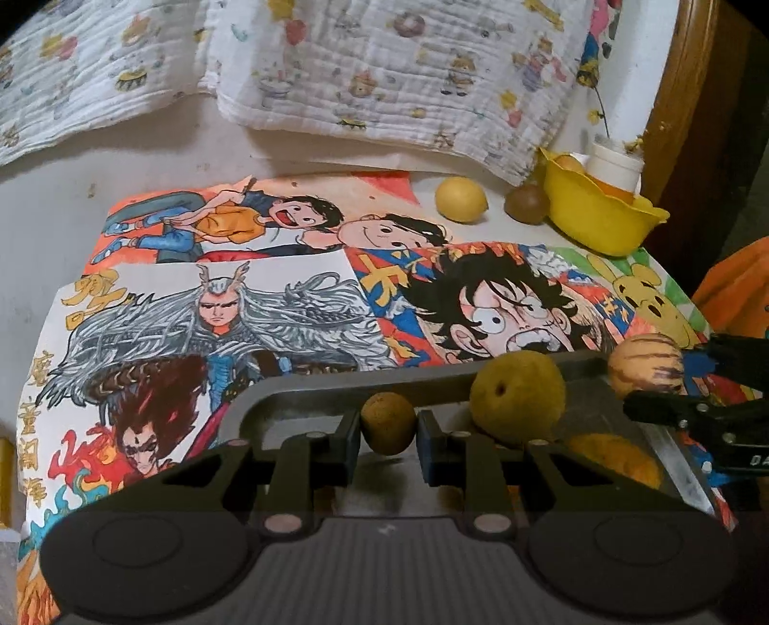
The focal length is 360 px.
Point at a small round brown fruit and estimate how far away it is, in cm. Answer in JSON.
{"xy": [387, 422], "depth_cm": 14.4}
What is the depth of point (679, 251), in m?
0.566
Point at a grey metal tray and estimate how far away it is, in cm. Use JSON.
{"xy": [308, 385], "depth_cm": 19.1}
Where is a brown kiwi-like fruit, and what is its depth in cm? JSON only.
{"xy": [527, 203], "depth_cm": 44.4}
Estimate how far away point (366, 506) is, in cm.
15.9
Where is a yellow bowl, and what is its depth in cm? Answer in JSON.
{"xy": [596, 221], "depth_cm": 39.9}
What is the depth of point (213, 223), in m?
0.313
